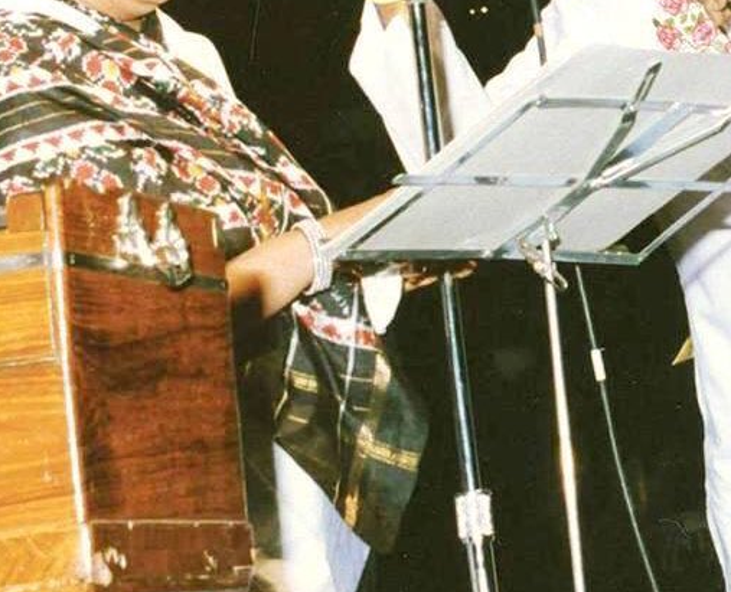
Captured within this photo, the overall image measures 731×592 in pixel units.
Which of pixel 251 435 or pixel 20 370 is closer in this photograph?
pixel 20 370

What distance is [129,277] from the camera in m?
1.46

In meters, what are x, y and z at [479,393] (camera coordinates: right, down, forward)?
(0.34, 0.29, 4.56)

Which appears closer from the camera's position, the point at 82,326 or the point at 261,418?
the point at 82,326

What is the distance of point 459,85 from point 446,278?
701mm

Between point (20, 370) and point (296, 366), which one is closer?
point (20, 370)

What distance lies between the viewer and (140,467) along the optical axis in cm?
143

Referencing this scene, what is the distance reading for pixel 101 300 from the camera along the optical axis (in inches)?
55.8

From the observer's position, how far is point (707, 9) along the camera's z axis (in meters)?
2.04

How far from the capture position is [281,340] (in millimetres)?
2297

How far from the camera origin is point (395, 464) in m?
2.31

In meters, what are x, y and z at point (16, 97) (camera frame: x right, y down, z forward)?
(-0.47, -0.27, 2.08)

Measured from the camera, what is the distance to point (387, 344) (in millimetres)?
2366

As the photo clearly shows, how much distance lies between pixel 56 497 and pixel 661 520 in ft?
10.7

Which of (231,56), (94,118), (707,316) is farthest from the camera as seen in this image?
(231,56)

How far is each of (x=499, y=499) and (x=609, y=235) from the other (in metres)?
2.49

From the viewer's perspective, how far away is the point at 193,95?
231 centimetres

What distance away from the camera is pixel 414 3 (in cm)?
211

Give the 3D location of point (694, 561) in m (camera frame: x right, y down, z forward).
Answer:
(0.92, 0.75, 4.26)

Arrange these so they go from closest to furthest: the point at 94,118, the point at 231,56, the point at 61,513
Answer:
1. the point at 61,513
2. the point at 94,118
3. the point at 231,56

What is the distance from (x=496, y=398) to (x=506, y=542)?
1.39 ft

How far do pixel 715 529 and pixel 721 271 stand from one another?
0.47m

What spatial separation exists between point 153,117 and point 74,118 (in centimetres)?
15
